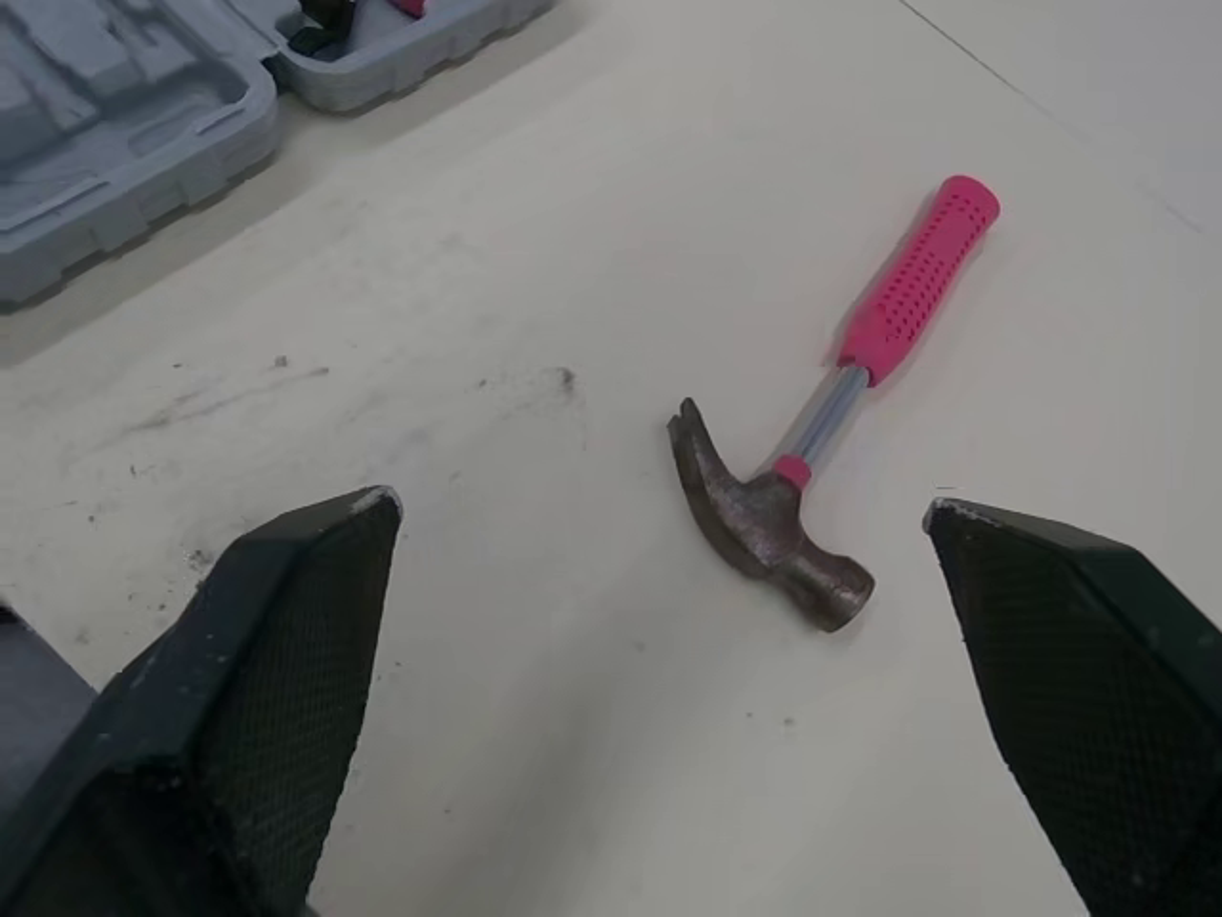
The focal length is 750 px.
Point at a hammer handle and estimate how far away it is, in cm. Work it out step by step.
Position in the image: (905, 297)
Opposite edges: (891, 262), (944, 297)
Size in the image = √((944 − 891)² + (297 − 262)²) = 64 px
True size ≈ 2.1 cm
Distance from the camera = focal length × true size ÷ size in the image = 750 × 2.1 ÷ 64 = 24.6 cm
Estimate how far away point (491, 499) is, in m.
0.20
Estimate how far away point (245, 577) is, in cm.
6.9
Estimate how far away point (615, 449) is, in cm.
21.4
